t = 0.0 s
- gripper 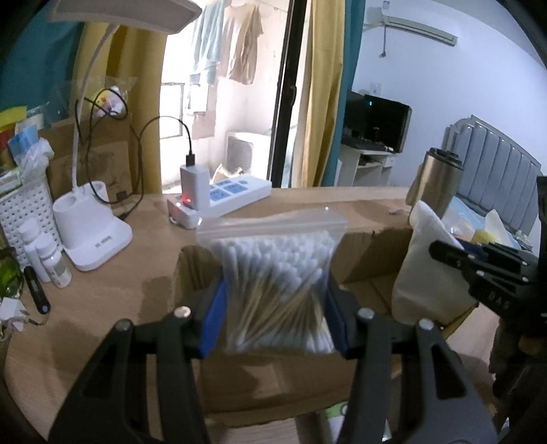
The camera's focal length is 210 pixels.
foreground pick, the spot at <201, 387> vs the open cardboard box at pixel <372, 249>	The spot at <201, 387>
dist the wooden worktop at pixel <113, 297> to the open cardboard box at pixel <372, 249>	0.282 metres
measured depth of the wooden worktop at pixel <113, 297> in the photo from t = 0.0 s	0.161 metres
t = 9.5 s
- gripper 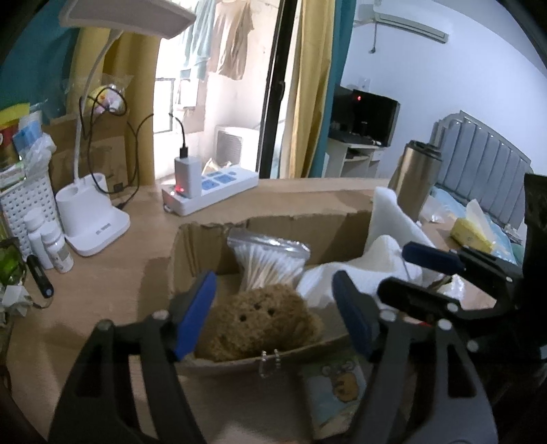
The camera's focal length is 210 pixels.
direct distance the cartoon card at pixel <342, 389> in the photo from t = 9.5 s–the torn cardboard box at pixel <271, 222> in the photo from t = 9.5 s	0.162 metres
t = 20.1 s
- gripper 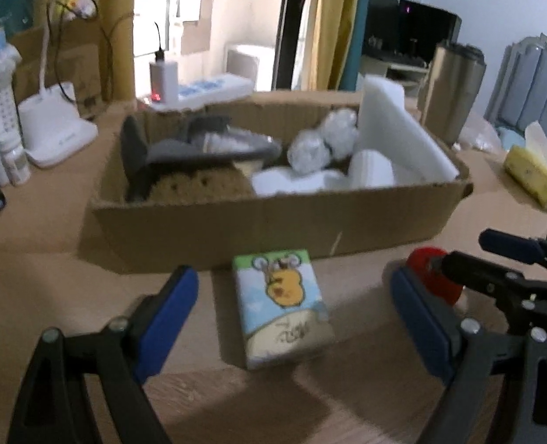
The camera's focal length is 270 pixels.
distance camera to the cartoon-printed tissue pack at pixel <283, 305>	0.135 metres
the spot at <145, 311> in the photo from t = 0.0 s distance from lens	0.161 metres
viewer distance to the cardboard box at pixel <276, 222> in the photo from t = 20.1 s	0.142 metres
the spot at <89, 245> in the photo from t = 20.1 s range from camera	0.175 metres
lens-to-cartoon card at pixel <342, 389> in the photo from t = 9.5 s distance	0.106 metres
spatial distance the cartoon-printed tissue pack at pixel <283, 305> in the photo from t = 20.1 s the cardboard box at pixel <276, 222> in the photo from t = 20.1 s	0.044 metres
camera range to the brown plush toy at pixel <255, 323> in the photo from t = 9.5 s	0.120 metres
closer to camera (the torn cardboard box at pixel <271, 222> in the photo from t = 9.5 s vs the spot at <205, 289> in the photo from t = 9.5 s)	The spot at <205, 289> in the photo from t = 9.5 s
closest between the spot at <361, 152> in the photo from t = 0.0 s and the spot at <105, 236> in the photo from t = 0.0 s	The spot at <105, 236> in the photo from t = 0.0 s
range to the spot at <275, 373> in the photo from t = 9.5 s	0.136 metres
